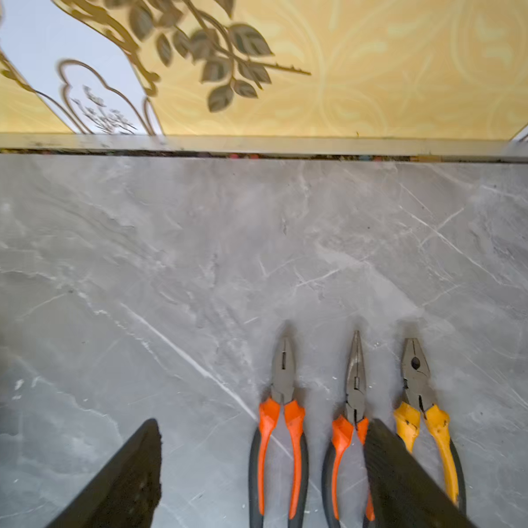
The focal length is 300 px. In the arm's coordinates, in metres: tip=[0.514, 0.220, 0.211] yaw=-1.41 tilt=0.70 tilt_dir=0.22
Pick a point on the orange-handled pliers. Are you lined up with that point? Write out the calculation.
Orange-handled pliers: at (280, 398)
Spot straight below the gripper: (268, 372)
Error right in the image ≈ 0.013 m
Error up in the image ≈ -0.021 m
Image right, in the arm's axes = (cos(yaw), sin(yaw)) = (cos(-1.41), sin(-1.41)) = (0.160, -0.987)
Image up, in the arm's axes = (-sin(yaw), cos(yaw)) = (0.987, 0.160)
Move = error right × image right + error up × image up = 0.013 × (0.160, -0.987) + (-0.021) × (0.987, 0.160) = (-0.019, -0.016) m
New position = tip + move = (0.514, 0.220) + (-0.019, -0.016) = (0.495, 0.204) m
Length of the move = √((-0.019)² + (-0.016)²) = 0.025 m
Lined up (within 0.02 m)? 0.025 ≥ 0.02, so no
